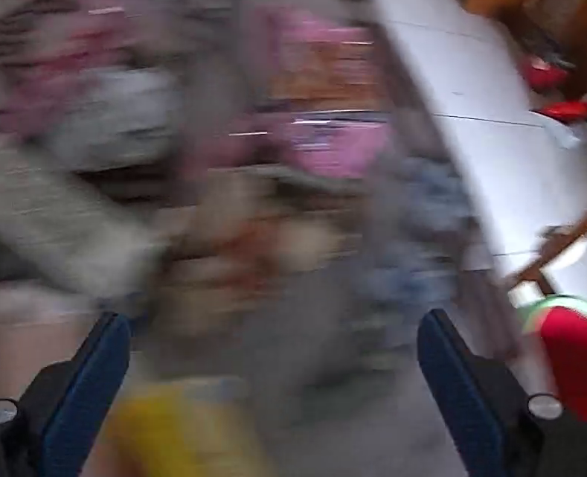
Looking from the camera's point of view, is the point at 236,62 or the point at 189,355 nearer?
the point at 189,355

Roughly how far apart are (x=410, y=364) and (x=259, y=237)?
0.129 metres

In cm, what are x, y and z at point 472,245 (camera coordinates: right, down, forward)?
(13.7, 0.7, 33.2)

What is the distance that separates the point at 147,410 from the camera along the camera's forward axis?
17.8 centimetres

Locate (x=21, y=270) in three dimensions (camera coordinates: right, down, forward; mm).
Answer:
(-153, 21, 227)

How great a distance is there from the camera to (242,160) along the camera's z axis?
259 mm

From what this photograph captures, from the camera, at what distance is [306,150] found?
0.278m

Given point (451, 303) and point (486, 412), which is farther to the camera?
point (451, 303)

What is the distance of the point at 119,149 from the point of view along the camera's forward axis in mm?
243

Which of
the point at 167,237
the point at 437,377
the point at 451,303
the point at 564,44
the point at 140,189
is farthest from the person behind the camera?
the point at 564,44

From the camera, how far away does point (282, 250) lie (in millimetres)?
229

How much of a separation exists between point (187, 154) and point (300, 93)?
0.292 ft

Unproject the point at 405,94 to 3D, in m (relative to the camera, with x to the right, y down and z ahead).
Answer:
(0.103, -0.130, 0.396)

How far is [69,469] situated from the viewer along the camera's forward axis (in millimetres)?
72

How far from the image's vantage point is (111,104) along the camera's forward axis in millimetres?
231

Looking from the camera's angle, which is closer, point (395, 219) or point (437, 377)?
point (437, 377)

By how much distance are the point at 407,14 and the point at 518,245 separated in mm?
1238

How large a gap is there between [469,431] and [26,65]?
0.362m

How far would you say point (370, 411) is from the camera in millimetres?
249

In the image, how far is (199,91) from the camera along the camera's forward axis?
1.071ft

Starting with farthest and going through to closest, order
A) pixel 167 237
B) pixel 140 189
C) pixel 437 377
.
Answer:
pixel 140 189 > pixel 167 237 > pixel 437 377

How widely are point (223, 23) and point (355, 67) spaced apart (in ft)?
0.490

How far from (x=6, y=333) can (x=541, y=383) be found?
1.083 ft
